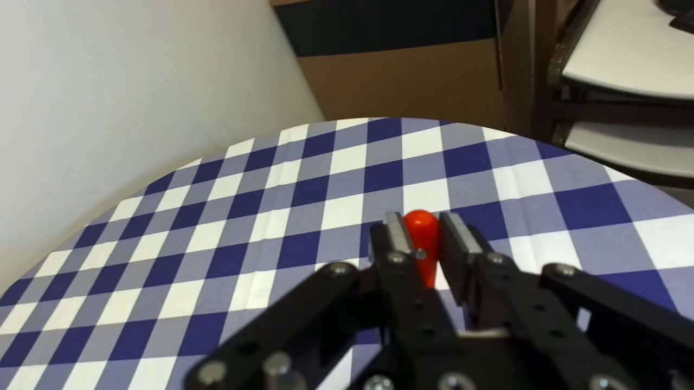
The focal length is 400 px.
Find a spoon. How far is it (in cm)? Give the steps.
Position in the image: (424, 239)
Edges: (417, 209), (436, 272)
Apparent size = sqrt((436 - 417)^2 + (272 - 209)^2) = 66 px
Actual size: about 2.8 cm
Depth = focal length * actual size / apparent size = 400 * 2.8 / 66 = 17.0 cm
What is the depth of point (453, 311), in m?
0.302
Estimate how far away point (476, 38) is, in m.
0.838
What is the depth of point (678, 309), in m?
0.250
